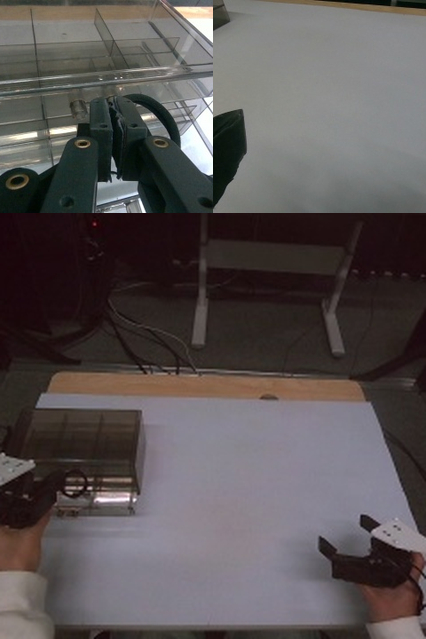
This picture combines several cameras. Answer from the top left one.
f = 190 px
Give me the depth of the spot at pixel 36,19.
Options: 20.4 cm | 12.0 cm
20.4 cm

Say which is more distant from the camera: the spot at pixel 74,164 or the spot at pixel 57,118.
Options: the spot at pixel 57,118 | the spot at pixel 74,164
the spot at pixel 57,118

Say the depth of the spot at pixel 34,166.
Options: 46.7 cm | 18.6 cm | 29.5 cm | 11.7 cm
18.6 cm

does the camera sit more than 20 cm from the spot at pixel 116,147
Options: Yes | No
No

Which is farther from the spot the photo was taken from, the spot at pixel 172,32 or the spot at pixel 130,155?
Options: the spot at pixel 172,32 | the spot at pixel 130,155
the spot at pixel 172,32

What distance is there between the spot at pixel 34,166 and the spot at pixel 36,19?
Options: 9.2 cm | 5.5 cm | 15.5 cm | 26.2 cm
15.5 cm

